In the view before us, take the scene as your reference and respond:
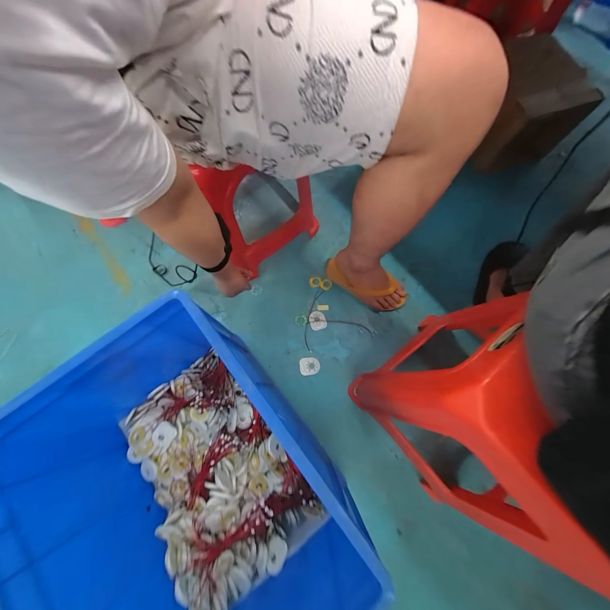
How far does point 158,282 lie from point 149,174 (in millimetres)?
683

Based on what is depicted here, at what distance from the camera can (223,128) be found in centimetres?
34.9

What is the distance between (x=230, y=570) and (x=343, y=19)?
936mm

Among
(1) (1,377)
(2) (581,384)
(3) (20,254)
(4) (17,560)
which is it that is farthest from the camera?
(3) (20,254)

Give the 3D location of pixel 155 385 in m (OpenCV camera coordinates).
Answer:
(-0.383, 0.205, 0.676)

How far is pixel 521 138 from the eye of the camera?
96.1 centimetres

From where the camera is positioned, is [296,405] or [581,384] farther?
[296,405]

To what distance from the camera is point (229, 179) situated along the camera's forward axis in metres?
0.551

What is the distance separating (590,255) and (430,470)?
0.496 m

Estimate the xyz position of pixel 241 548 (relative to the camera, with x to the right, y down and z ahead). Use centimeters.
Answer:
(-14.1, 53.7, 58.3)

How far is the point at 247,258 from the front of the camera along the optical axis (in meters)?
0.752

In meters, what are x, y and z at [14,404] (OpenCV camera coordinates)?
(-0.445, 0.153, 0.405)

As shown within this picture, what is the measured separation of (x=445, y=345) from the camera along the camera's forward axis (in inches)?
33.45

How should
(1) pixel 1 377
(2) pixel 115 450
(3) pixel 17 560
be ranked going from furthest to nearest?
(1) pixel 1 377
(2) pixel 115 450
(3) pixel 17 560

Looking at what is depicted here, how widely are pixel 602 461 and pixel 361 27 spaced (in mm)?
455

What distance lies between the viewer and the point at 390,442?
71.3 centimetres

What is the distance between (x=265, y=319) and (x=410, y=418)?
1.623ft

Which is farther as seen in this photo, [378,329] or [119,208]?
[378,329]

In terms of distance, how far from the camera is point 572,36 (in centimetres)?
154.8

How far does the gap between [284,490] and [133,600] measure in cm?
31.0

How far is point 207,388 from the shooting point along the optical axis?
0.678 metres

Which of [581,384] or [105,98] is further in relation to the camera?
[581,384]

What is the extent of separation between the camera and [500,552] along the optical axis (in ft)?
2.041
